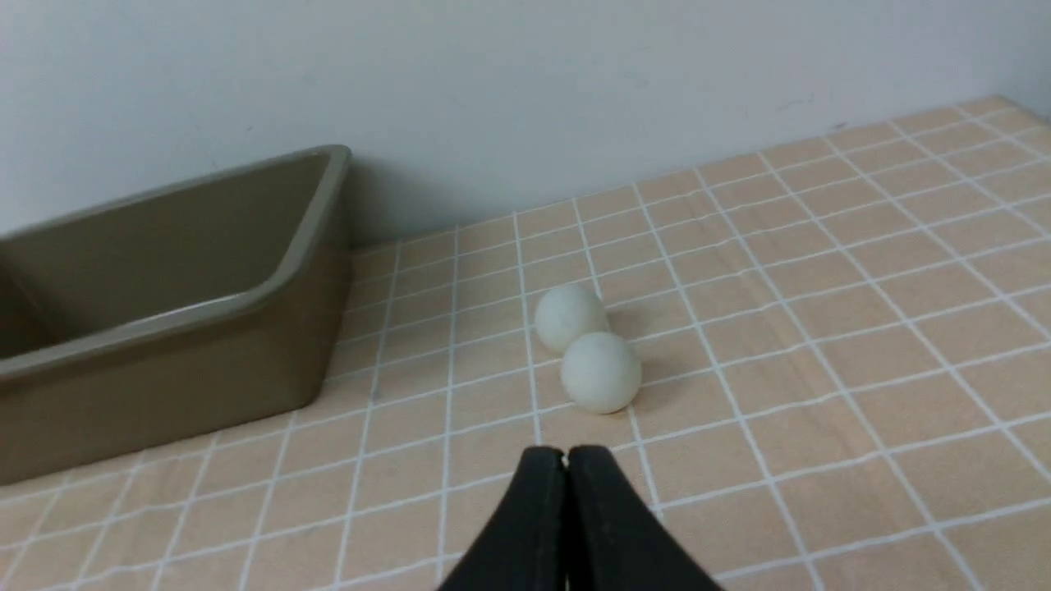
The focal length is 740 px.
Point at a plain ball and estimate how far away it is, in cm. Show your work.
Location: (600, 362)
Opposite edges: (601, 332), (601, 413)
Span in pixels = 413 - 332 = 81 px
Actual span: about 3.9 cm
Distance = focal length * actual span / span in pixels = 740 * 3.9 / 81 = 35.6 cm
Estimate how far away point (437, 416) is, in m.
0.404
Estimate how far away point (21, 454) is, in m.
0.436
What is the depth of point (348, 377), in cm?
45.6
